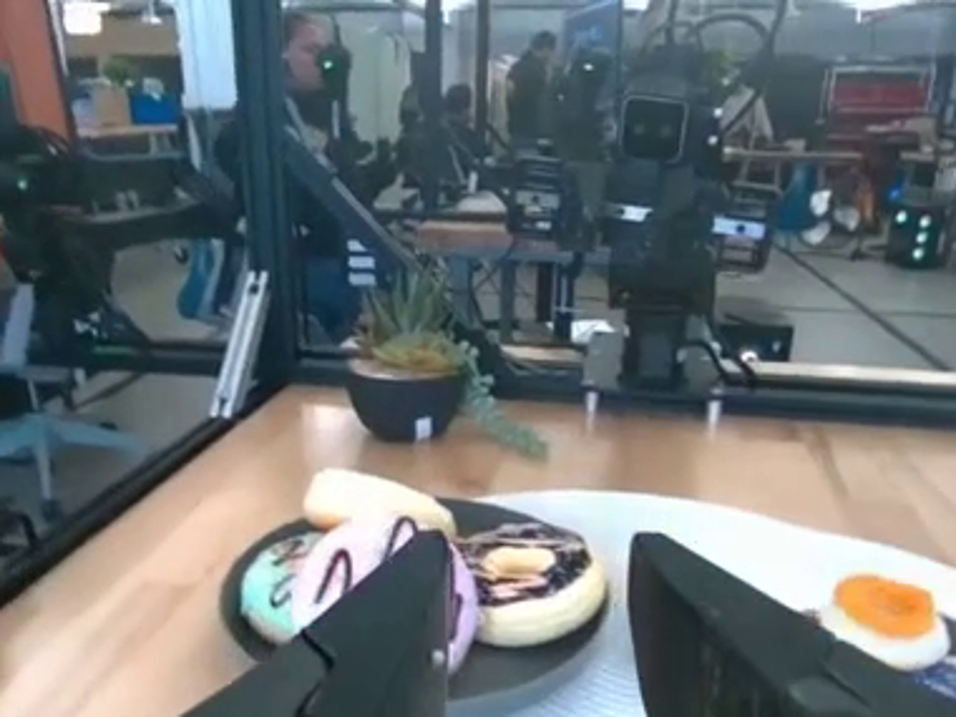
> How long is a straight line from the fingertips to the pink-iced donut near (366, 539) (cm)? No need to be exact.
approximately 27 centimeters
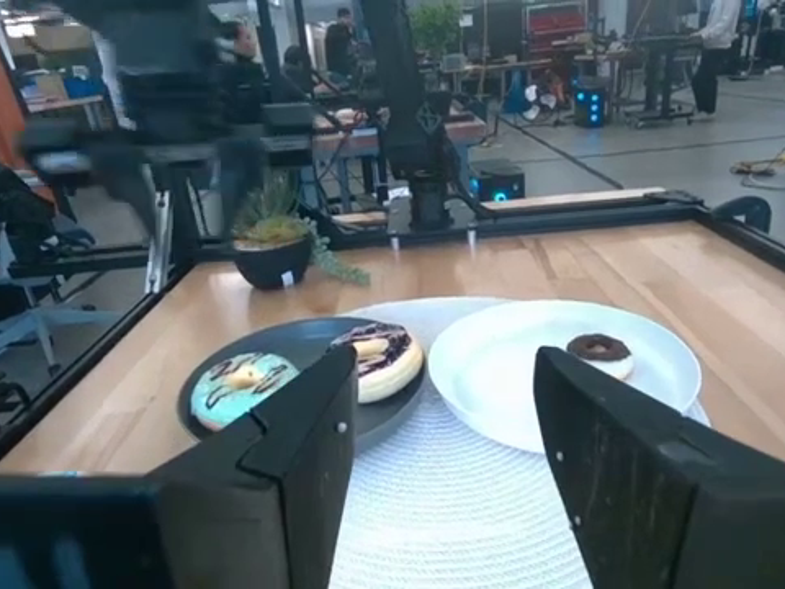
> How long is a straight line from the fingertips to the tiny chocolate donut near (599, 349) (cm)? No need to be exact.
approximately 33 centimeters
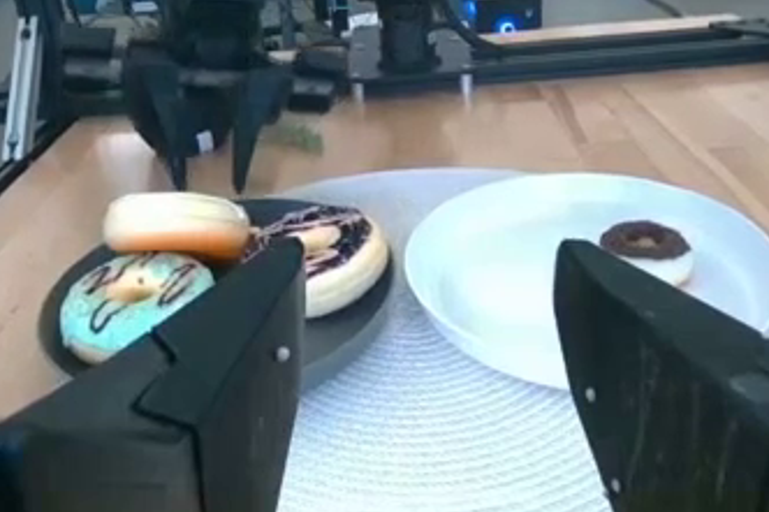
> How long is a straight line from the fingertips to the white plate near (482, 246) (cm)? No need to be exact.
approximately 35 centimeters
